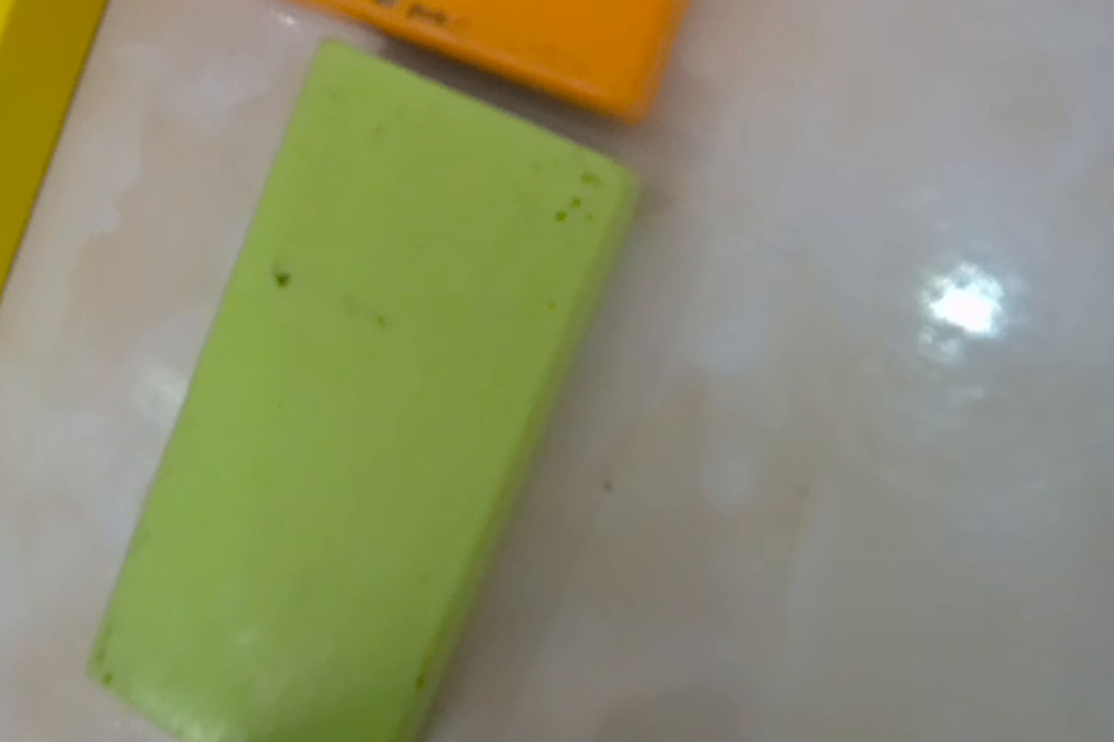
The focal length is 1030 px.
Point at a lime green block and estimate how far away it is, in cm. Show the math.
Pixel: (430, 248)
Edges: (192, 383), (507, 513)
Apparent size = sqrt((507 - 192)^2 + (513 - 383)^2) = 341 px
Real size: about 3.0 cm
Depth = focal length * real size / apparent size = 1030 * 3.0 / 341 = 9.1 cm
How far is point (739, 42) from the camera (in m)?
0.095
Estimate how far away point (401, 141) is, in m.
0.088
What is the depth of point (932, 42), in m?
0.090
